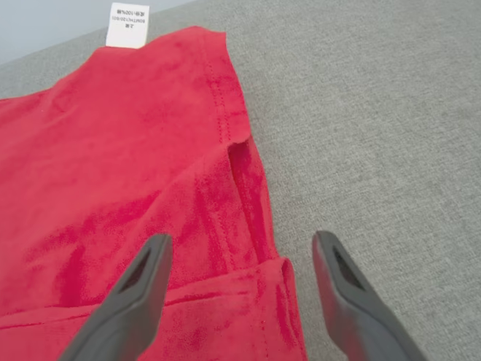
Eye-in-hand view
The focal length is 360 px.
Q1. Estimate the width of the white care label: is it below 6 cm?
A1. yes

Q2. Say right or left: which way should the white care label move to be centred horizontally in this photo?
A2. right

